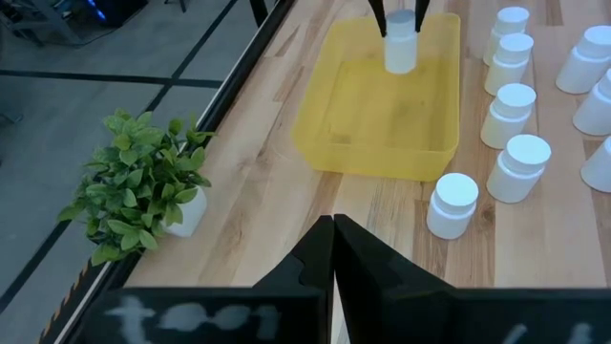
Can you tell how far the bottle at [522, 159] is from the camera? That's 28.2 centimetres.
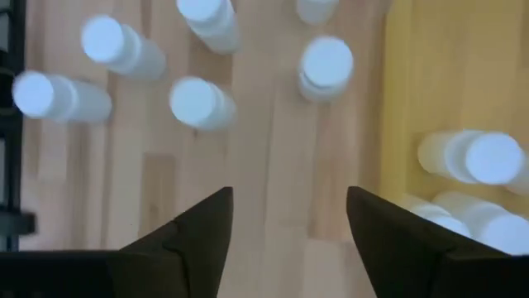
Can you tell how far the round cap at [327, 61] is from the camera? That's 19.1 centimetres.
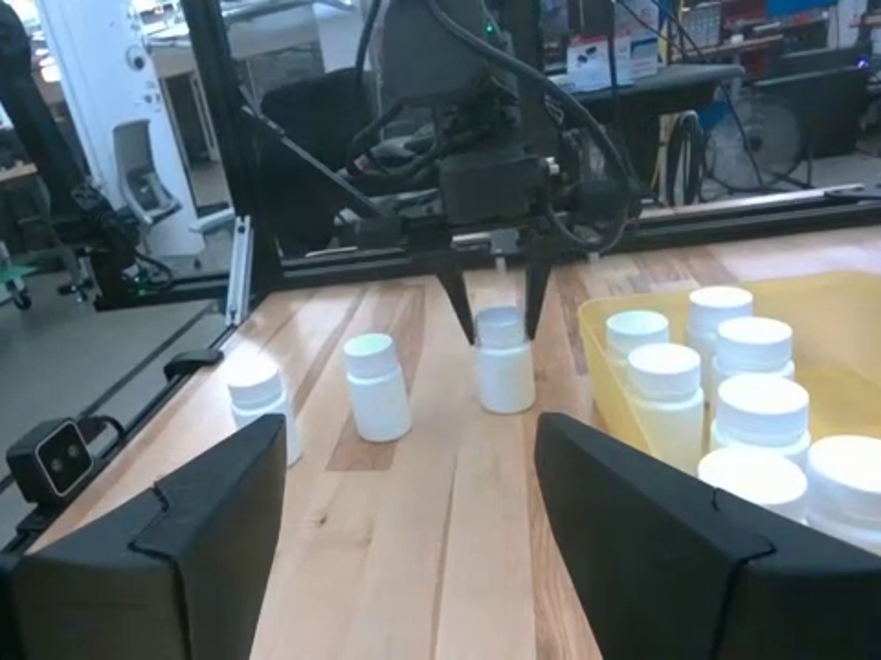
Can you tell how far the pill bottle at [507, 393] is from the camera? That's 42.5 centimetres.
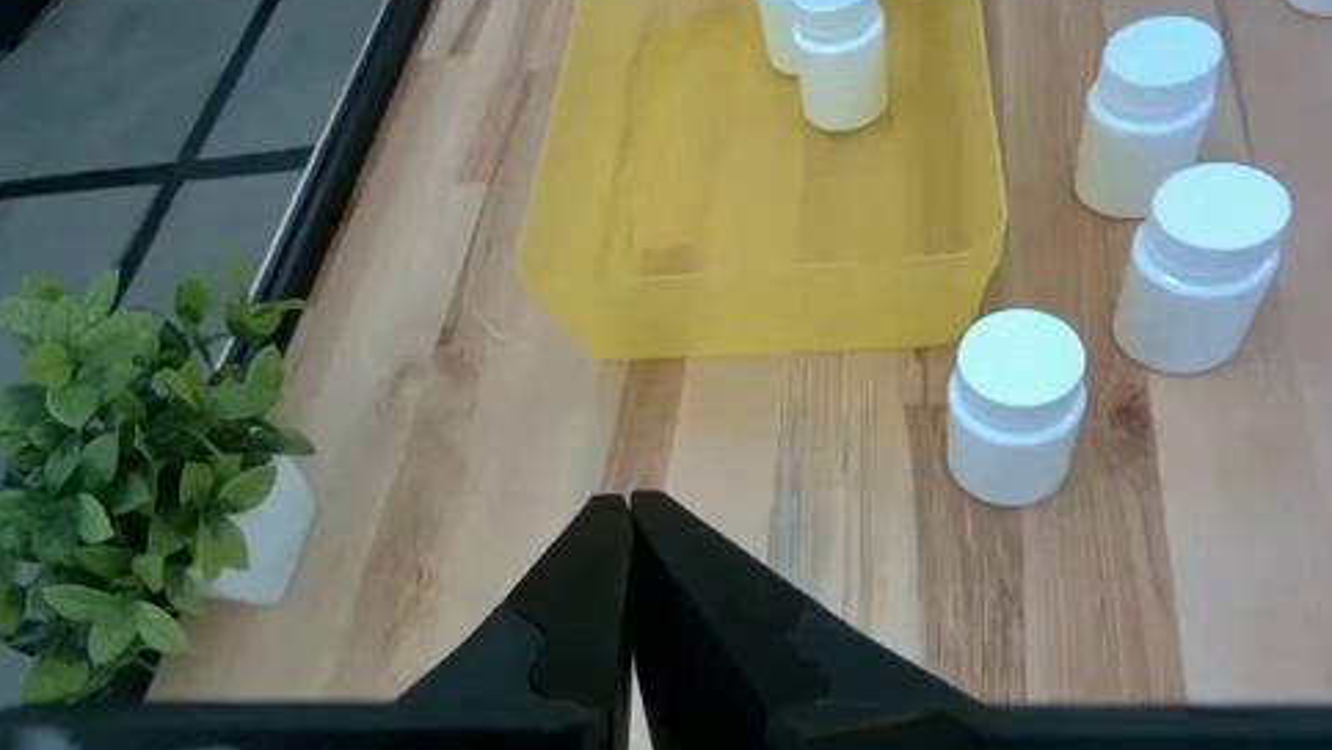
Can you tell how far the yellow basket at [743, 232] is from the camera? That's 42.4 centimetres.
